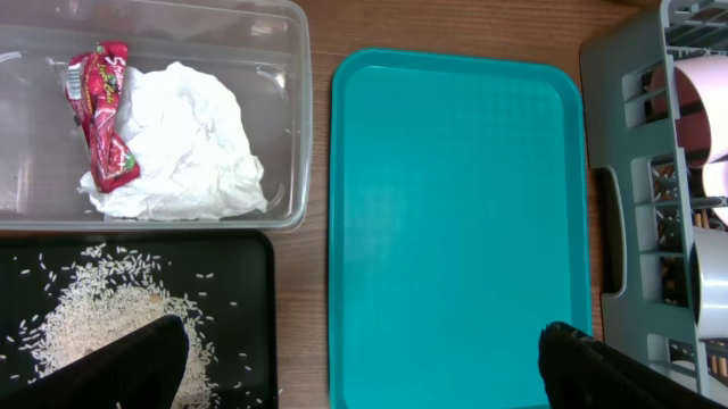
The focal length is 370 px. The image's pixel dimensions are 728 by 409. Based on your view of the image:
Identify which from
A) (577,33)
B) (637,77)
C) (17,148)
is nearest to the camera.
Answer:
(17,148)

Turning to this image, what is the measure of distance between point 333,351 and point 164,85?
0.308 m

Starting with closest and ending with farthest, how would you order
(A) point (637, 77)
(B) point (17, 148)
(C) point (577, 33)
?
(B) point (17, 148) < (A) point (637, 77) < (C) point (577, 33)

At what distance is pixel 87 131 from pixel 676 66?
1.846ft

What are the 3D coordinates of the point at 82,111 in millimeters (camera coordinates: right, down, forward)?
(-243, -81, 314)

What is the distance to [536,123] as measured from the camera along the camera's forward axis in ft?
1.473

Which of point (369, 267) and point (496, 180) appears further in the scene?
point (496, 180)

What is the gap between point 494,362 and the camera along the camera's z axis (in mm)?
413

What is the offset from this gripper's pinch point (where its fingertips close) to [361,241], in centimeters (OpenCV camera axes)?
(-0.3, 0.4, 30.1)

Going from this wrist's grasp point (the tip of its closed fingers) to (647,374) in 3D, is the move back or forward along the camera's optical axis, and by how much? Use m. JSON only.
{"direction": "back", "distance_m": 0.029}

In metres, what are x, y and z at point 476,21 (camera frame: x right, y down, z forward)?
(0.135, -0.226, 0.449)

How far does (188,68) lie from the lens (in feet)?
1.161

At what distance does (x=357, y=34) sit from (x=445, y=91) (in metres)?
0.119

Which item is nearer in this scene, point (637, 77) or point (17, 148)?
point (17, 148)

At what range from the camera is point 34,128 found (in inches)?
13.53

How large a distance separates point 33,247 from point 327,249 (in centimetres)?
27.1

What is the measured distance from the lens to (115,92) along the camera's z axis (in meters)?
0.320

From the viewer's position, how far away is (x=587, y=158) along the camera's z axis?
462 millimetres

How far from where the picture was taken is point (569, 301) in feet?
1.435

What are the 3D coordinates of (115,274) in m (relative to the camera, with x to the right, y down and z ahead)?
(-0.237, 0.065, 0.348)

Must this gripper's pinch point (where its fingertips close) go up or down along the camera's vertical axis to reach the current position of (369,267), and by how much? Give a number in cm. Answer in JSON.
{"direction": "down", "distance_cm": 3.2}

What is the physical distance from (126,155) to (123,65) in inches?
3.14

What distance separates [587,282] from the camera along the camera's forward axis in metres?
0.431

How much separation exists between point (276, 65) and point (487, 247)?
1.006 feet

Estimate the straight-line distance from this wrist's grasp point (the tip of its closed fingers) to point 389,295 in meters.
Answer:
0.310

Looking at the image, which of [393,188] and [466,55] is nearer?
[393,188]

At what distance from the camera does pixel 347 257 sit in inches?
15.45
